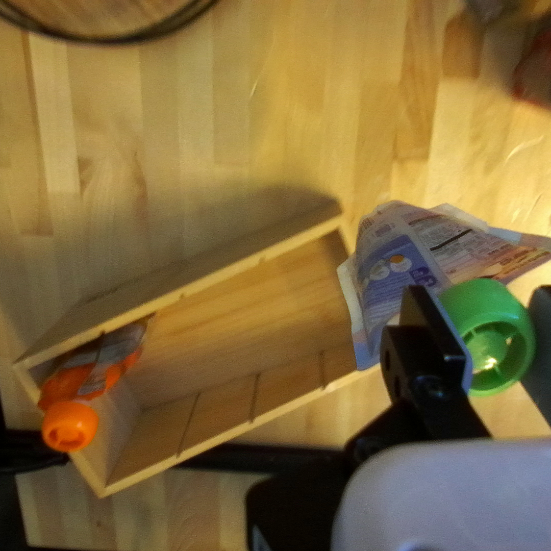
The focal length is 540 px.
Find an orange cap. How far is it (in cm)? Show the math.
Pixel: (70, 421)
Opposite edges: (43, 420), (95, 433)
Apparent size = √((95 - 43)² + (433 - 420)²) = 54 px
Actual size ≈ 3.1 cm
Depth = focal length × actual size / apparent size = 540 × 3.1 / 54 = 31.0 cm
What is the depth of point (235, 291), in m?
0.46
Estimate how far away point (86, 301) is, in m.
0.47
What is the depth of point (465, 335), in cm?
15.7
